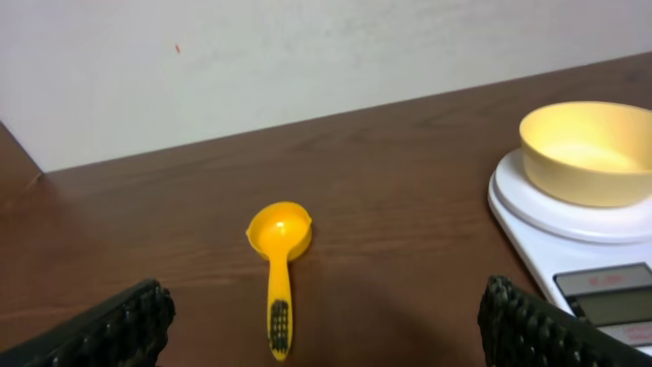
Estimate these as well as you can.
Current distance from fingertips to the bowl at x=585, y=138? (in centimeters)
Approx. 34.7 centimeters.
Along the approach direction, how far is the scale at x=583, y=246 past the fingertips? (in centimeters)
Approx. 14.3 centimeters.
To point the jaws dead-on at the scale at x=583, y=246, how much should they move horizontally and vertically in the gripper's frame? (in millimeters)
Right by 204 millimeters; down by 88 millimeters.
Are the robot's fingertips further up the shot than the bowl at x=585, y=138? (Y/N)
N.
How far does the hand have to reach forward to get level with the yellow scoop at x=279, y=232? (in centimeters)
Approx. 22.6 centimeters.
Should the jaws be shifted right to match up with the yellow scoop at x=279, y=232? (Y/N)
N.
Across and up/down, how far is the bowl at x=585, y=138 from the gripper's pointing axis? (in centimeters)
Right by 25.1 centimeters; down by 2.9 centimeters.
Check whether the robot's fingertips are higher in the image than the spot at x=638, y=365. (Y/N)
Y.
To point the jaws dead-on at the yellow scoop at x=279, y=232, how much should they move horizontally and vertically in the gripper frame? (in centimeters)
Left by 5.3 centimeters; down by 13.2 centimeters.
